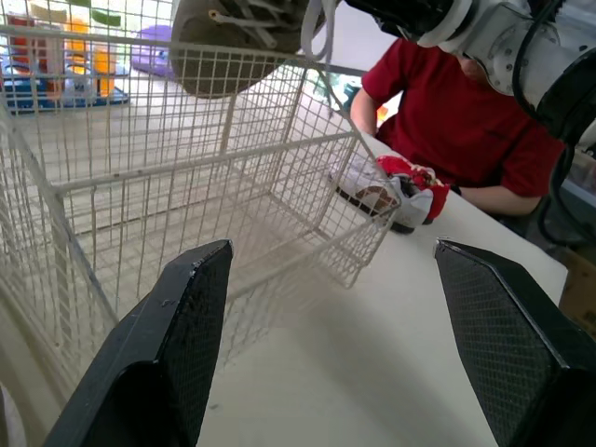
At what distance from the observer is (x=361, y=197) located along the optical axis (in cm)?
52.7

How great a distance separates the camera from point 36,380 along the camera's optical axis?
0.744 ft

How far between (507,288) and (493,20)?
0.973 feet

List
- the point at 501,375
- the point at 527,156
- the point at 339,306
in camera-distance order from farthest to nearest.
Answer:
the point at 527,156 → the point at 339,306 → the point at 501,375

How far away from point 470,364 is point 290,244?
337mm

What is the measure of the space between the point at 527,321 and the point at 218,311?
63 mm

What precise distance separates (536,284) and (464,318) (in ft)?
0.067

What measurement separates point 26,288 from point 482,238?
0.618 meters

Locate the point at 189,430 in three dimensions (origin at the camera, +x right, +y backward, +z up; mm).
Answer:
(-20, -67, -38)

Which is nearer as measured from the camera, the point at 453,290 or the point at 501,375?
the point at 501,375

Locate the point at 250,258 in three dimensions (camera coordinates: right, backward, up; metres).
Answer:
(-0.049, -0.379, -0.036)

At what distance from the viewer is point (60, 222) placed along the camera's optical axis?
15.7cm

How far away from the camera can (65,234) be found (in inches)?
6.23

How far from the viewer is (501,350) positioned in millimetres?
69

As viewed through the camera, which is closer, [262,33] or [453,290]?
[453,290]

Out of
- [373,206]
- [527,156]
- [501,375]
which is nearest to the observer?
[501,375]

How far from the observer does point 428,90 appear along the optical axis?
95.2cm

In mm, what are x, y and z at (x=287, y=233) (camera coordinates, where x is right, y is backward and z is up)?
(-13, -430, -11)

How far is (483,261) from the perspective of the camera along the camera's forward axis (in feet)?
0.255

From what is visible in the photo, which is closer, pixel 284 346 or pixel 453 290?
pixel 453 290

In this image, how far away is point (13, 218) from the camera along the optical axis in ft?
0.723

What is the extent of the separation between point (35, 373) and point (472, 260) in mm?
268

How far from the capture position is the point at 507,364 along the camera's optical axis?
6.7 centimetres
